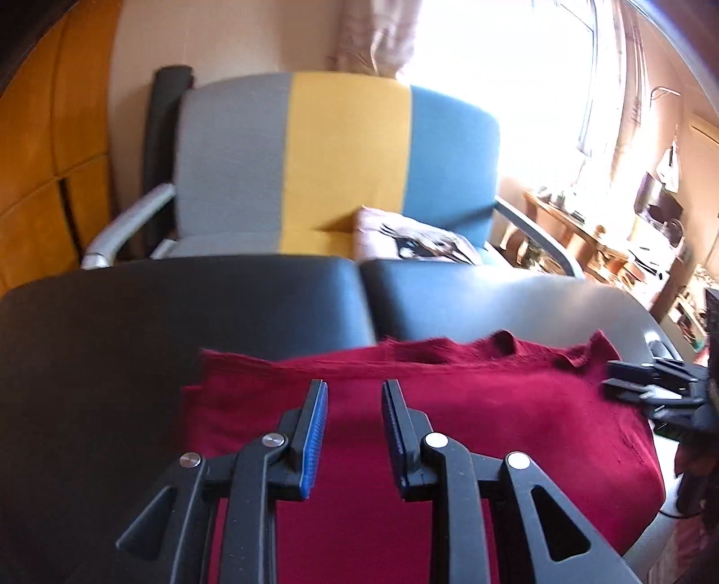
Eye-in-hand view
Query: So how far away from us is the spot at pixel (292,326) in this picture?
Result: 26.5 cm
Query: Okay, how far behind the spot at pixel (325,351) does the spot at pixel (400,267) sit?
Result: 12.4 cm
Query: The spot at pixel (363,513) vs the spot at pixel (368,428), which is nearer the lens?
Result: the spot at pixel (363,513)
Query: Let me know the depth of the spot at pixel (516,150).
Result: 99.3 cm
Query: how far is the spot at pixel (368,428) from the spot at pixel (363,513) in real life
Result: 5.7 cm
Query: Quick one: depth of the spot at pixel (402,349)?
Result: 23.4 cm
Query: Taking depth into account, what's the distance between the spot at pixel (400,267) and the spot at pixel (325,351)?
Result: 18.2 cm
